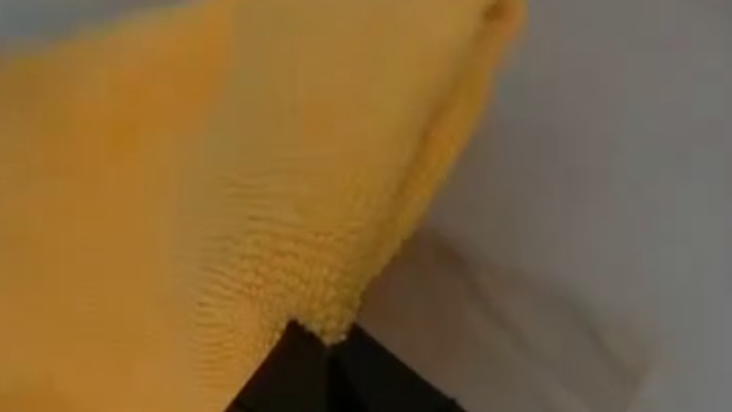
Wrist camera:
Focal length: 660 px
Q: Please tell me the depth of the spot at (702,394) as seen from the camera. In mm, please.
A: Around 172 mm.
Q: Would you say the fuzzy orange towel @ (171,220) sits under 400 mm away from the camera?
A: Yep.
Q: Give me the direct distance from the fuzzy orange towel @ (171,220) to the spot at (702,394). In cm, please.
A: Around 14.3 cm.
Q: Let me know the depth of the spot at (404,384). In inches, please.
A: Around 3.2 in.
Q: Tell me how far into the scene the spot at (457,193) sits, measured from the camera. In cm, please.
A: Around 18.3 cm.
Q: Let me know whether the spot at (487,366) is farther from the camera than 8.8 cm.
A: Yep.
